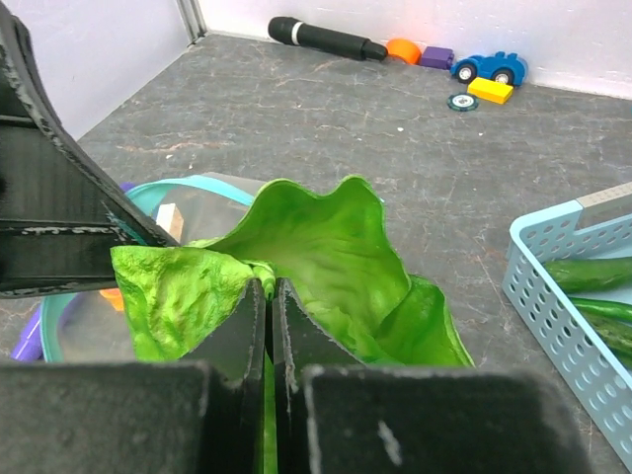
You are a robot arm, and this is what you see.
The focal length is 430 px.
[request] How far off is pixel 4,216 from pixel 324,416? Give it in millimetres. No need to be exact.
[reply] 159
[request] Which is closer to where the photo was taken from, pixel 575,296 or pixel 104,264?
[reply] pixel 104,264
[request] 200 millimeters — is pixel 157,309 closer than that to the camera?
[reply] Yep
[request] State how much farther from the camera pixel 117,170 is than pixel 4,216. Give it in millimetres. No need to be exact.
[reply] 452
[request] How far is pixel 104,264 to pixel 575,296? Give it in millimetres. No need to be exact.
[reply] 387
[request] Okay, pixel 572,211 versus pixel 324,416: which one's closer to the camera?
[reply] pixel 324,416
